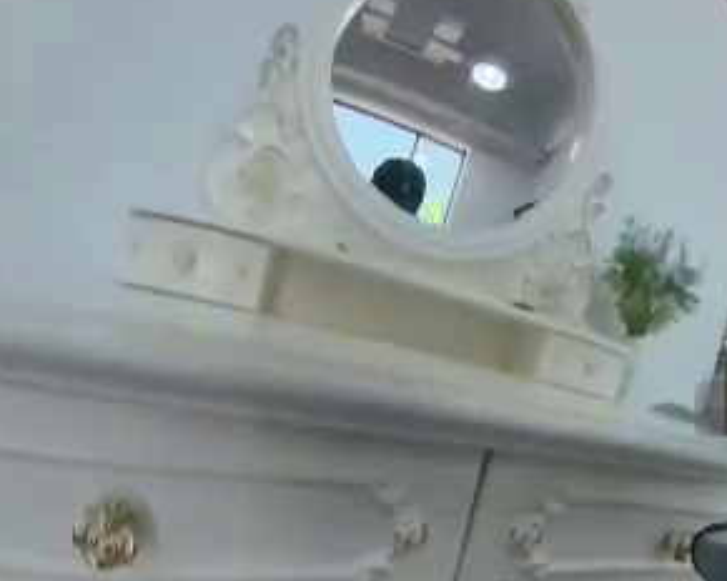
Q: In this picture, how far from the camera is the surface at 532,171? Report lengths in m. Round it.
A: 0.66 m.
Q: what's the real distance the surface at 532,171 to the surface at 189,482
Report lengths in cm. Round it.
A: 69 cm.
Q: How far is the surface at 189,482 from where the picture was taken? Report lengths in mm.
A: 173 mm.
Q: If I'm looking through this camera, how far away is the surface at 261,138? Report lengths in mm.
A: 579 mm.
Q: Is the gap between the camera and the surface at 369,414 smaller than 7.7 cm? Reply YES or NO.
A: NO.
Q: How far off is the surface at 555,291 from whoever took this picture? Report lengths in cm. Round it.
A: 61 cm.
